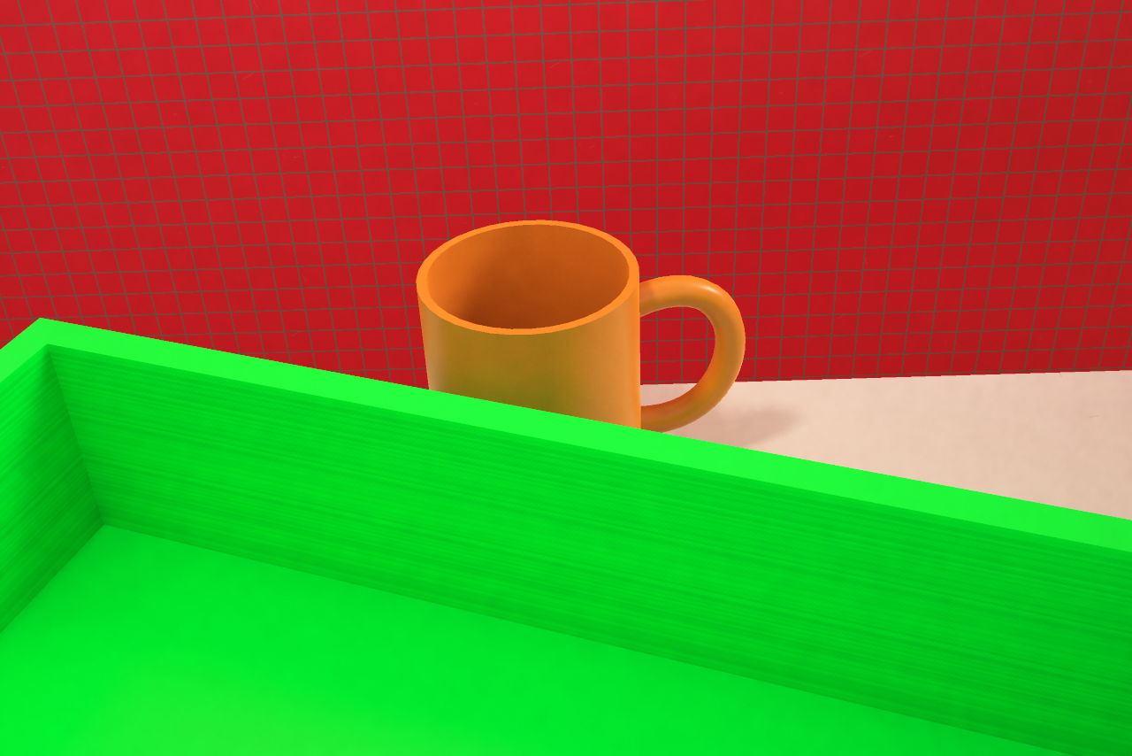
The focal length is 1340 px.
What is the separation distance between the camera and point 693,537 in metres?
0.357

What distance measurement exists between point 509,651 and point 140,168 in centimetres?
42.2

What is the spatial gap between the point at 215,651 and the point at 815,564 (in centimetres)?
17.8

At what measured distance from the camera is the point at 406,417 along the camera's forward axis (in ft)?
1.210

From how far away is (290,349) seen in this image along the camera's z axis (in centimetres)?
77.1

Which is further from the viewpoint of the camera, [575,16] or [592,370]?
[575,16]

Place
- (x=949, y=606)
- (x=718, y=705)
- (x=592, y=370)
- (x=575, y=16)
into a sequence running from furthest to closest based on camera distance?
(x=575, y=16) > (x=592, y=370) > (x=718, y=705) > (x=949, y=606)

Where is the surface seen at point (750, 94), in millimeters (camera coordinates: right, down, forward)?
(93, -144, 680)

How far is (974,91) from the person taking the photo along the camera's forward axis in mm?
679

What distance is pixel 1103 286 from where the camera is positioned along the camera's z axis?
744mm

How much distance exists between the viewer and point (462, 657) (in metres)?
0.390

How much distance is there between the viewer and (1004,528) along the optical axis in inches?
12.61

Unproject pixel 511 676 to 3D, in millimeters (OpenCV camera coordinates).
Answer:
(-16, 85, 383)

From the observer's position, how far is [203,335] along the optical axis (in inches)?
30.17

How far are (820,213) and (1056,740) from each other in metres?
0.410

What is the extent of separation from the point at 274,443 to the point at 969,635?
20.1 centimetres

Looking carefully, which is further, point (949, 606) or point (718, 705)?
point (718, 705)

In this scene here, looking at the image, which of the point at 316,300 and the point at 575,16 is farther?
the point at 316,300

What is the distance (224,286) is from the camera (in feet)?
2.451

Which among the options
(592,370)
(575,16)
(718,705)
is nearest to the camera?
(718,705)

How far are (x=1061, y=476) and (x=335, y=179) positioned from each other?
41.1cm

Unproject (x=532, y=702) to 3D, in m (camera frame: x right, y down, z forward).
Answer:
(-0.009, 0.091, 0.375)

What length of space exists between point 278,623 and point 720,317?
0.167 m
